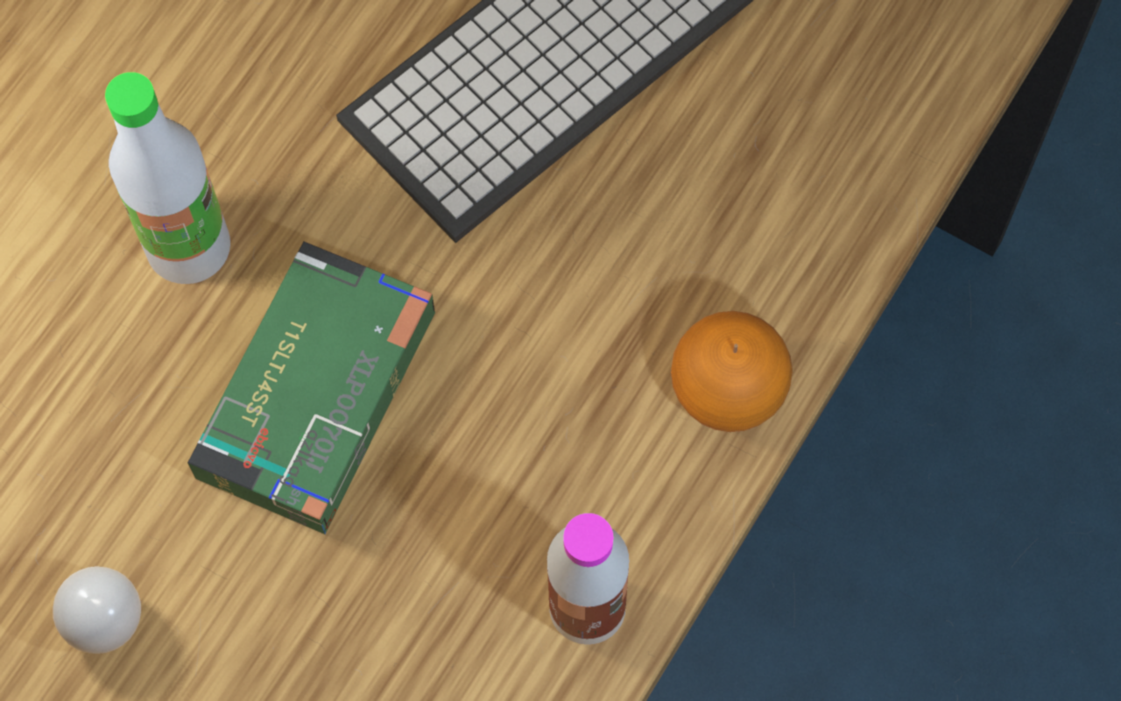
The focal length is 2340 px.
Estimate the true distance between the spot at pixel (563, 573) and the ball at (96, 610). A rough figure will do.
approximately 1 foot

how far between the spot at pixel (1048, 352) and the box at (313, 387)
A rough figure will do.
approximately 3 feet

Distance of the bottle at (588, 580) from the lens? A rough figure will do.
approximately 5 feet

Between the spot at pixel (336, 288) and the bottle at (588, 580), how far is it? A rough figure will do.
approximately 1 foot

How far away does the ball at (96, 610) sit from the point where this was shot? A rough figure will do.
approximately 5 feet

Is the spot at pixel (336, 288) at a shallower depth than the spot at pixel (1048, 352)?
yes

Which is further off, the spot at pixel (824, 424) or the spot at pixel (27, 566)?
the spot at pixel (824, 424)

